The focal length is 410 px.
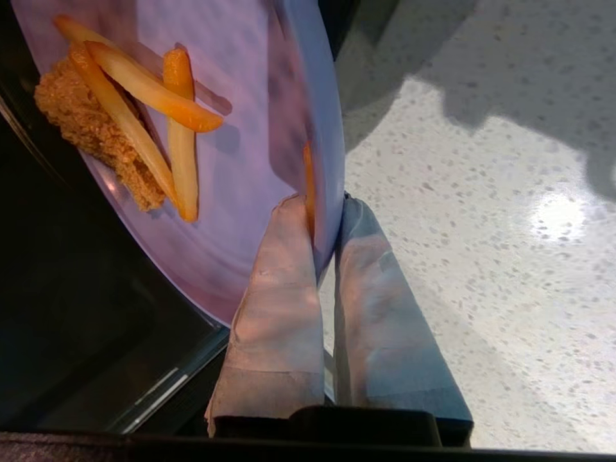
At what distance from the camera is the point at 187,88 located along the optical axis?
0.165 m

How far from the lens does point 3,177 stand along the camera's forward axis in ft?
0.986

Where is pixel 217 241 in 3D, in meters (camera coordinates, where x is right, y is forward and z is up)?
(-0.046, 0.205, -0.005)

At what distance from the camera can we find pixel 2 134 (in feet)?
1.003

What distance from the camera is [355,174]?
0.743ft

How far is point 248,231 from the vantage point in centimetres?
18.8

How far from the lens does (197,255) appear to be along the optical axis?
215 mm

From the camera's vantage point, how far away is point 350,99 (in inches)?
8.01

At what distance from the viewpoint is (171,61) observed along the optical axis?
15.9 centimetres

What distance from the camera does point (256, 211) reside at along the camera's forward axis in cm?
17.9

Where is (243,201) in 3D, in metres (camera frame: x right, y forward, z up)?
(-0.029, 0.182, 0.013)
